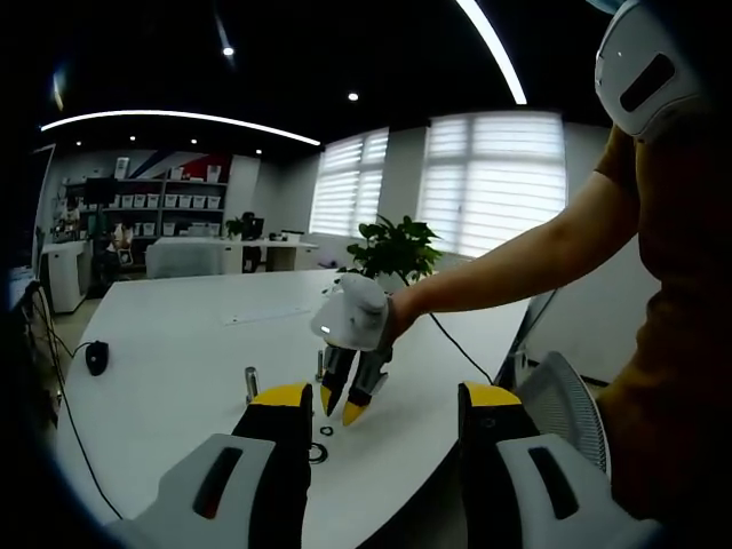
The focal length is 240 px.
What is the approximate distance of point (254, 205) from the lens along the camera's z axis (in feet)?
14.135

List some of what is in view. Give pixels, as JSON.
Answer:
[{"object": "thin small bolt", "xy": [320, 366]}]

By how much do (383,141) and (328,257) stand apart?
2036 mm

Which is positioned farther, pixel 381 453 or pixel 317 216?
pixel 317 216

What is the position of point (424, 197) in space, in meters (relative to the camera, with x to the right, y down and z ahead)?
(0.570, -1.008, 2.735)

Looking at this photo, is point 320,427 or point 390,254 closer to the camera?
point 320,427

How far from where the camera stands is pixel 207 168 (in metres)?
3.251

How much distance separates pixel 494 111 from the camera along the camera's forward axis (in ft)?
6.664

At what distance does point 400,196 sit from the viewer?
2925mm

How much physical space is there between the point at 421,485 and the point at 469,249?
97.13 inches

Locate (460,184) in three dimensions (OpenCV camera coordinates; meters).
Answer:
(0.927, -1.080, 2.436)

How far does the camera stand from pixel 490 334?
2.550 feet

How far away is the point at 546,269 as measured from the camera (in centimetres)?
23.7

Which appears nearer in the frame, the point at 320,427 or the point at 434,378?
the point at 320,427

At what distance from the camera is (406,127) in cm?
280.2

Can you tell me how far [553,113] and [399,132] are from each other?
204.4cm

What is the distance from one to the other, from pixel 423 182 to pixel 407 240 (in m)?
1.991

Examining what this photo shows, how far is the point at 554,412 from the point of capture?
215 mm
